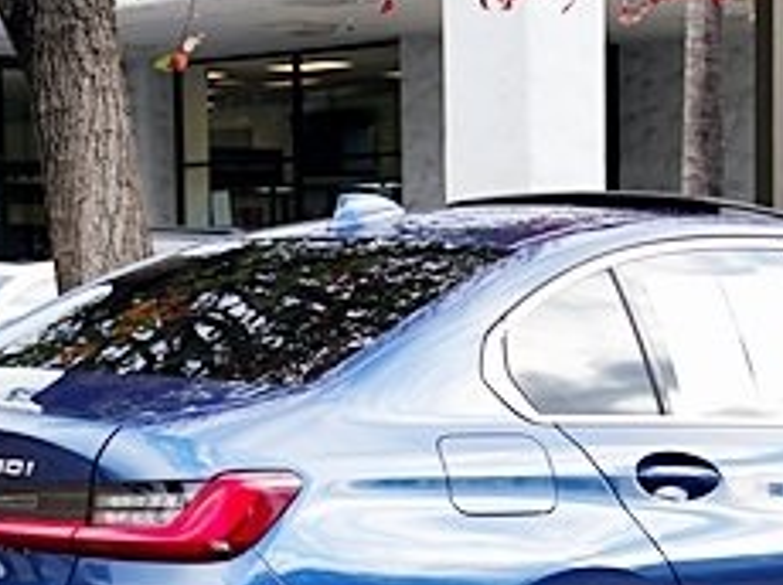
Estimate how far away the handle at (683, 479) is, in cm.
487.5
